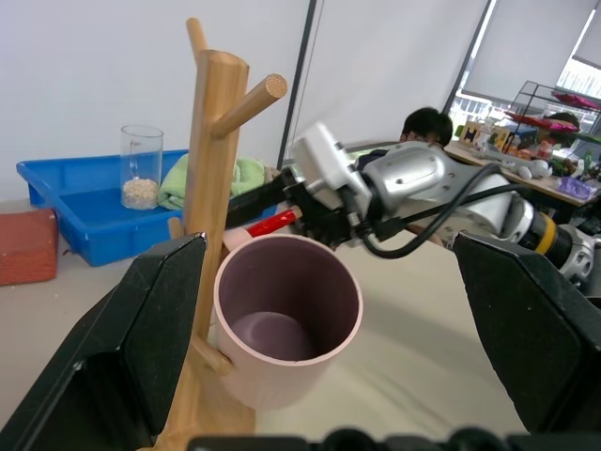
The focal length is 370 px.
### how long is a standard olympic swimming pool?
an olympic swimming pool is 50 metres long.

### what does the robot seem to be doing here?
it looks like it's hanging a mug on a wooden rack or taking it off.

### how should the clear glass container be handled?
grip it gently and keep it upright so it doesn't break or spill what's inside.

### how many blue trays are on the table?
there is one blue tray.

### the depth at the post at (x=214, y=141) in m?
0.188

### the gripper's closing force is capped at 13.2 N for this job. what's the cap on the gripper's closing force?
the closing force is capped at 13.2 N.

